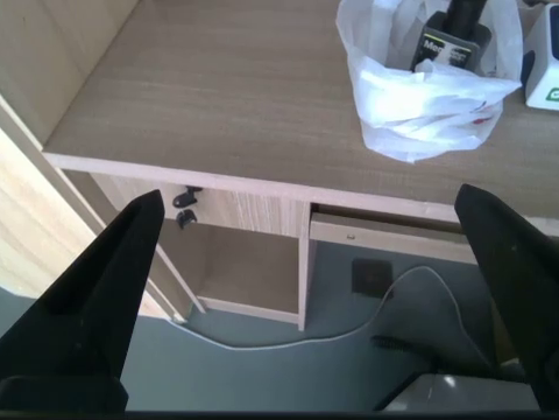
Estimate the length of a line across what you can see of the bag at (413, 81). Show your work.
Physical span ≈ 15.6 cm
Opposite edges: (352, 81), (519, 81)
Apparent span = 519 - 352 = 167 px
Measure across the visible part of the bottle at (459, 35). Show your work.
Physical span ≈ 6.3 cm
Opposite edges: (420, 35), (490, 35)
Apparent span = 490 - 420 = 70 px
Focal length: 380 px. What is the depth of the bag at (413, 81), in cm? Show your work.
Distance = focal length · physical span / apparent span = 380 · 15.6 / 167 = 35.5 cm
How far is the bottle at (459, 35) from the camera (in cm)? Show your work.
Distance = focal length · physical span / apparent span = 380 · 6.3 / 70 = 34.2 cm
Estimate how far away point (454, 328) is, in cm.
92.7
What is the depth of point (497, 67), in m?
0.393
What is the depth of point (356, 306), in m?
0.964
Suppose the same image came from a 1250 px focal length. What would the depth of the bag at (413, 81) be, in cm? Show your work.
Distance = focal length · physical span / apparent span = 1250 · 15.6 / 167 = 116.8 cm
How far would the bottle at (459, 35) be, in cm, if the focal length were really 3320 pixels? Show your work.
Distance = focal length · physical span / apparent span = 3320 · 6.3 / 70 = 298.8 cm
